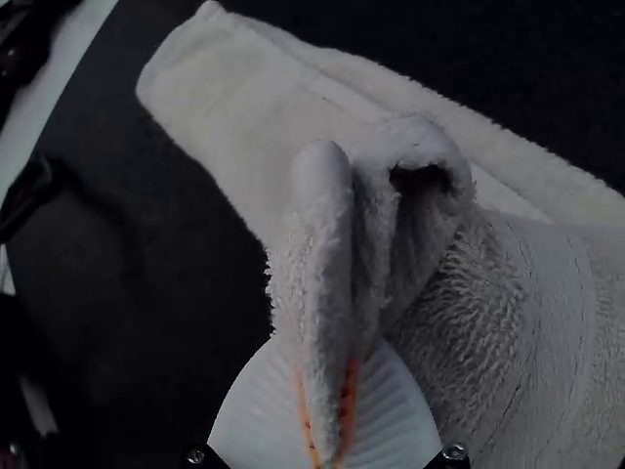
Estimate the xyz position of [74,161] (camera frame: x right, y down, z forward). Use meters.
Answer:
(-0.215, -0.073, 0.425)

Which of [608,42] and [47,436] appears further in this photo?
[47,436]

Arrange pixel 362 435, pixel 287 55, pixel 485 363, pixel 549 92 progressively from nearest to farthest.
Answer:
1. pixel 362 435
2. pixel 485 363
3. pixel 549 92
4. pixel 287 55

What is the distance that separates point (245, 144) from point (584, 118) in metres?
0.16

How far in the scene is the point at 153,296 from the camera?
1.011 ft

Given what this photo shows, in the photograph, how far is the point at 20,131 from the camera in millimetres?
617

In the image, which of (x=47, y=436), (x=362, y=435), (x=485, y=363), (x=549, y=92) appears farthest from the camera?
(x=47, y=436)

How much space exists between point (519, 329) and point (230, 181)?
164 millimetres

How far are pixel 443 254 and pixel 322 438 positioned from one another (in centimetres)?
7.4

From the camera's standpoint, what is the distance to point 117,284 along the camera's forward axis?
336 mm

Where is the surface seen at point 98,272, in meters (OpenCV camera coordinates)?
(-0.158, 0.020, 0.356)

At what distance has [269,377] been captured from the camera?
0.12 m

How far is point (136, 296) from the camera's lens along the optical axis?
1.050 feet

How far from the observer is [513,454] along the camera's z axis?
0.16 m

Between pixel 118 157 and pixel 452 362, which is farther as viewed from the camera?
pixel 118 157

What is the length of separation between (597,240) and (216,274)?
7.45 inches

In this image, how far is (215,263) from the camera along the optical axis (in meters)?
0.28

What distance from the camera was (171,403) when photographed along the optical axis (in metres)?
0.28

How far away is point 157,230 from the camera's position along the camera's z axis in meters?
0.32

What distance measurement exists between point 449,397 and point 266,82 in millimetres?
188

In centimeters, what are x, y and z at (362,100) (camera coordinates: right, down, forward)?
(1.9, -6.5, 23.6)

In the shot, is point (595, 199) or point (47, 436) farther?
point (47, 436)

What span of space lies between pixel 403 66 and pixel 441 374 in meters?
0.14
